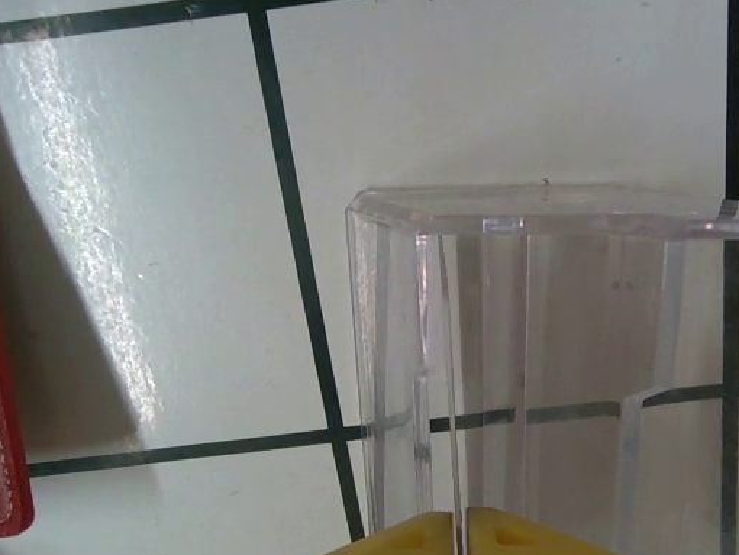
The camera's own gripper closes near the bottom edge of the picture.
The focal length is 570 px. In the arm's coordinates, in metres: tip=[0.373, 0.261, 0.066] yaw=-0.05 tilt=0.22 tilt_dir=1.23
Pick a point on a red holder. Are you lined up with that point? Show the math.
Red holder: at (7, 496)
Where the gripper would land: (444, 416)
Gap right in the picture: about -0.099 m
Gap up in the picture: about -0.009 m
Picture right, in the arm's axes = (cos(yaw), sin(yaw)) = (cos(-0.05), sin(-0.05)) = (0.999, -0.050)
Picture up, in the arm's axes = (-sin(yaw), cos(yaw)) = (0.050, 0.999)
Move = gap right * picture right + gap up * picture up = -0.099 * (0.999, -0.050) + (-0.009) * (0.050, 0.999) = (-0.099, -0.004) m
Goal = tip + move = (0.373, 0.261) + (-0.099, -0.004) = (0.274, 0.257) m
Length of the move = sqrt((-0.099)^2 + (-0.004)^2) = 0.099 m
Lined up (within 0.02 m)? 0.099 >= 0.02, so no
